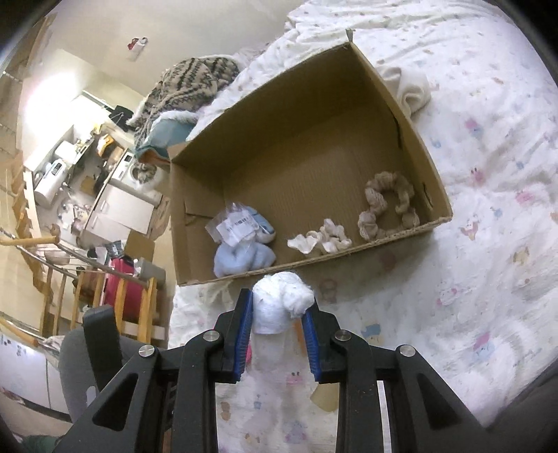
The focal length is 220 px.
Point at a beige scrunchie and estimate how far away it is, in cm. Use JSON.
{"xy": [387, 205], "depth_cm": 19.9}
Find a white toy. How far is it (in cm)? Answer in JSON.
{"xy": [279, 306], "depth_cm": 11.5}
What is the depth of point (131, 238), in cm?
186.3
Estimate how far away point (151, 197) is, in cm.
254.7
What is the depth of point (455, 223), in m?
0.153
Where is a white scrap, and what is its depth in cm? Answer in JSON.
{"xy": [321, 240], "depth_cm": 21.0}
